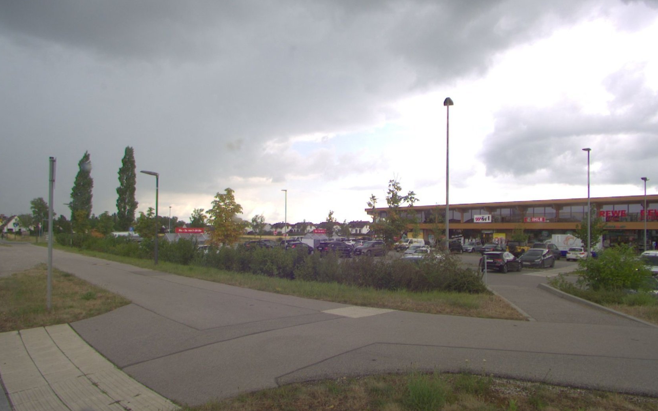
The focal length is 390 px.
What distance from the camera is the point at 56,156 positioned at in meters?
6.67

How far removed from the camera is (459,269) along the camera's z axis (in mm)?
10395

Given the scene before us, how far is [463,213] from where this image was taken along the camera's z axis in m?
78.2

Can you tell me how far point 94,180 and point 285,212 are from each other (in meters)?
39.6

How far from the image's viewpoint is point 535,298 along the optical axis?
31.8 feet

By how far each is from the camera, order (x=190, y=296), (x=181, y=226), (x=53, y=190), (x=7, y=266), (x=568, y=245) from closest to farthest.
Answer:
(x=53, y=190) → (x=190, y=296) → (x=7, y=266) → (x=181, y=226) → (x=568, y=245)

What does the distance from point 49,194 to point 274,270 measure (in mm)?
8919

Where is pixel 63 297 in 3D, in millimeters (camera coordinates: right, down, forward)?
(-5496, 1834, 7935)

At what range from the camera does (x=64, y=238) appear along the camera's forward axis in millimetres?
53748

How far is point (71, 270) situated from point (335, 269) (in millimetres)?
9681

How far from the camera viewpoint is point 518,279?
23.6m

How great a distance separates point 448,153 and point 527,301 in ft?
30.1

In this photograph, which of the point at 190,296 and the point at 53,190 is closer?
the point at 53,190

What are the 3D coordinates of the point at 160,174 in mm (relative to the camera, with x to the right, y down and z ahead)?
(-7471, -1321, 17232)

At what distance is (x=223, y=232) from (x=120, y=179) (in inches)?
2376

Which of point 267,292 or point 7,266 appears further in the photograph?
point 7,266

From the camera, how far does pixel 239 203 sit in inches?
1004

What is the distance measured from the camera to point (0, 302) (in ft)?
23.5

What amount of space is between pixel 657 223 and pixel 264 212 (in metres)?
52.0

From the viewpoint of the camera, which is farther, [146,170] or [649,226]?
[649,226]

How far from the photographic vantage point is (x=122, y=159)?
7386 centimetres

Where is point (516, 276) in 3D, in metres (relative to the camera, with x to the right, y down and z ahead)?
(12.11, 4.44, 24.98)

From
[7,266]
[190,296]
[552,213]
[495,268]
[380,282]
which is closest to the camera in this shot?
[190,296]
